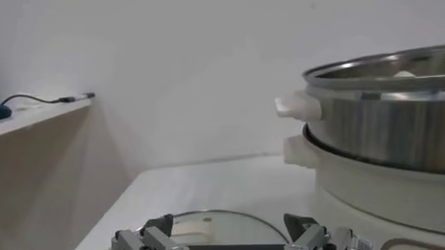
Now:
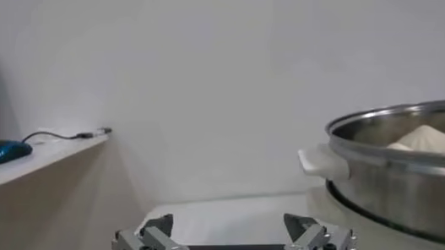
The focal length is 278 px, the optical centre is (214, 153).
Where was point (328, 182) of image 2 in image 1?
[305, 128]
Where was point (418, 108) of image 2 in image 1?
[396, 57]
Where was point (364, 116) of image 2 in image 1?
[341, 66]
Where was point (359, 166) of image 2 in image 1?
[330, 104]
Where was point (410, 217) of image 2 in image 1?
[376, 148]
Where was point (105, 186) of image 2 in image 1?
[91, 152]
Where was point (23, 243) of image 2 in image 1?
[14, 212]
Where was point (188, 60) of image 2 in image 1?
[169, 18]
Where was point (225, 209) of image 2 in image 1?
[211, 171]
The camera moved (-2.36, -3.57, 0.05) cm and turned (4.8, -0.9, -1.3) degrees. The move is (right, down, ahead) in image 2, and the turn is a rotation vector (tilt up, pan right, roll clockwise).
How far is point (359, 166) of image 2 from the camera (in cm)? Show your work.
In image 1: (330, 104)
Lens distortion: small
Corrected for the turn = (330, 104) rotated by (-4.8, 0.9, 1.3) degrees = (335, 130)
Disparity in y = 130 - 166 = -36 px
Pixels from centre = 130 - 153 = -23 px
Depth = (focal length * move down - pixels from centre * move ahead) / disparity = (278 * (-3.57) - (-23) * 0.05) / (-36) = (-992.46 - (-1.15)) / (-36) = -991.31 / (-36) = 27.5 cm
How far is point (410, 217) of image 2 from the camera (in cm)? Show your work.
In image 1: (376, 148)
Lens distortion: small
Corrected for the turn = (376, 148) rotated by (-4.8, 0.9, 1.3) degrees = (382, 175)
Disparity in y = 175 - 217 = -42 px
Pixels from centre = 175 - 153 = 22 px
Depth = (focal length * move down - pixels from centre * move ahead) / disparity = (278 * (-3.57) - 22 * 0.05) / (-42) = (-992.46 - 1.1) / (-42) = -993.56 / (-42) = 23.7 cm
